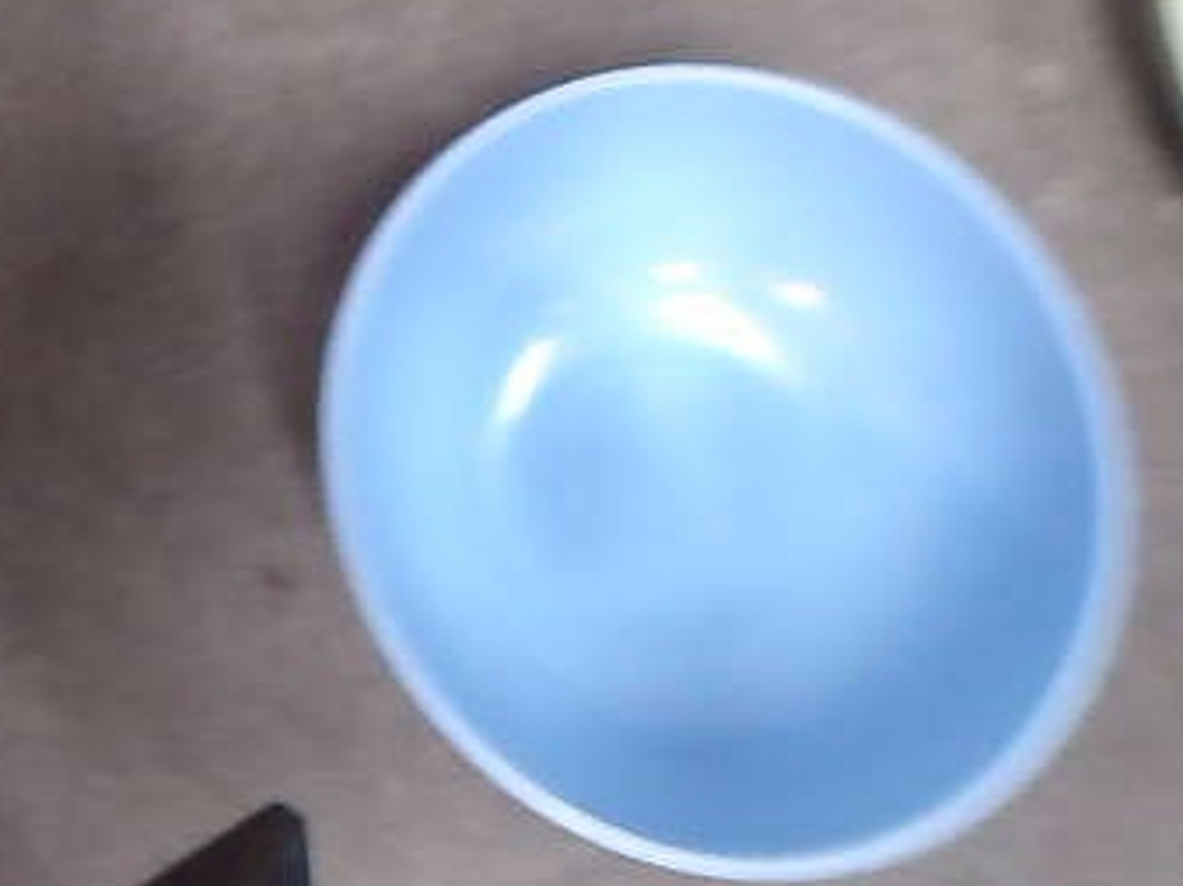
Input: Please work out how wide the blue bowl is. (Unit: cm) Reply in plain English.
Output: I'd put it at 13.9 cm.
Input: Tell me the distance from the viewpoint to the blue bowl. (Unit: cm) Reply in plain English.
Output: It's 30.5 cm away.
